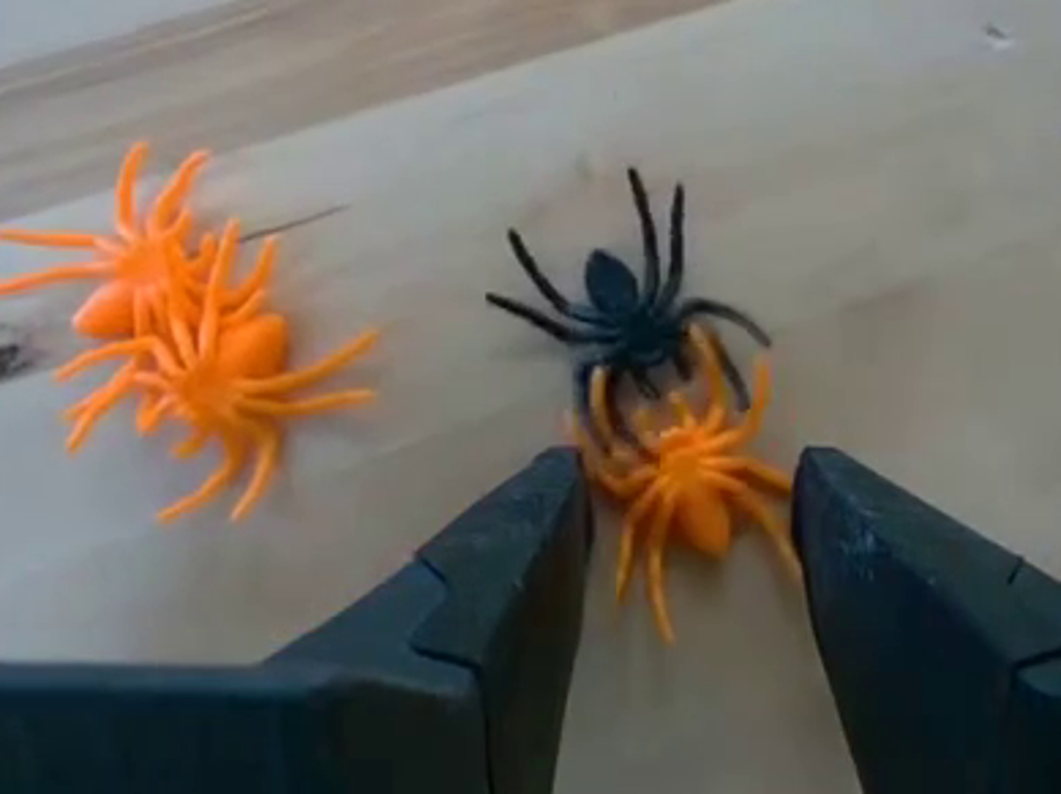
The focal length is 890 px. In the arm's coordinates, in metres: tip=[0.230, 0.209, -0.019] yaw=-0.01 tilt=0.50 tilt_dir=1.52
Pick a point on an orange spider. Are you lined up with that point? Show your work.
Orange spider: pixel (685, 473)
Where the gripper would land: (704, 494)
Error right in the image ≈ -0.003 m
Error up in the image ≈ 0.002 m
Image right, in the arm's axes = (cos(yaw), sin(yaw)) = (cos(-0.01), sin(-0.01)) = (1.000, -0.010)
Image up, in the arm's axes = (-sin(yaw), cos(yaw)) = (0.010, 1.000)
Move = error right * image right + error up * image up = -0.003 * (1.000, -0.010) + 0.002 * (0.010, 1.000) = (-0.003, 0.002) m
New position = tip + move = (0.230, 0.209) + (-0.003, 0.002) = (0.227, 0.211) m
Distance to move = sqrt((-0.003)^2 + 0.002^2) = 0.004 m
Lined up (within 0.02 m)? 0.004 < 0.02, so yes
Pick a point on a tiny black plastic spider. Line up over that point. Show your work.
Tiny black plastic spider: pixel (631, 320)
Where the gripper would land: (704, 494)
Error right in the image ≈ -0.009 m
Error up in the image ≈ 0.021 m
Image right, in the arm's axes = (cos(yaw), sin(yaw)) = (cos(-0.01), sin(-0.01)) = (1.000, -0.010)
Image up, in the arm's axes = (-sin(yaw), cos(yaw)) = (0.010, 1.000)
Move = error right * image right + error up * image up = -0.009 * (1.000, -0.010) + 0.021 * (0.010, 1.000) = (-0.009, 0.021) m
New position = tip + move = (0.230, 0.209) + (-0.009, 0.021) = (0.221, 0.230) m
Distance to move = sqrt((-0.009)^2 + 0.021^2) = 0.023 m
Already lined up (within 0.02 m)? 0.023 >= 0.02, so no
